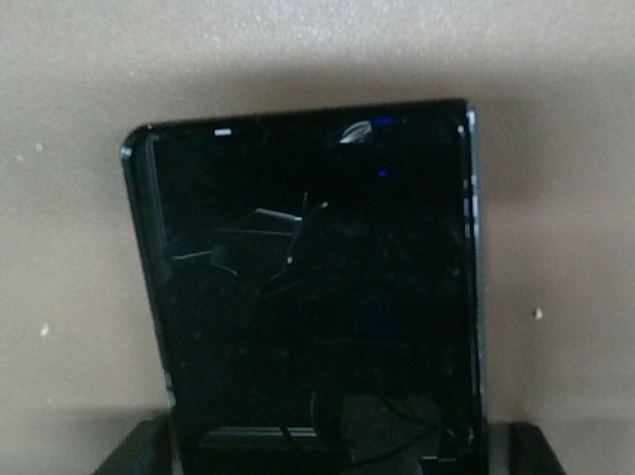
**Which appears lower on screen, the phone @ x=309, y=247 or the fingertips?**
In the image, the fingertips appear lower than the phone @ x=309, y=247.

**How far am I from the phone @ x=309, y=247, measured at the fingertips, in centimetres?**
About 7.5 cm from the phone @ x=309, y=247.

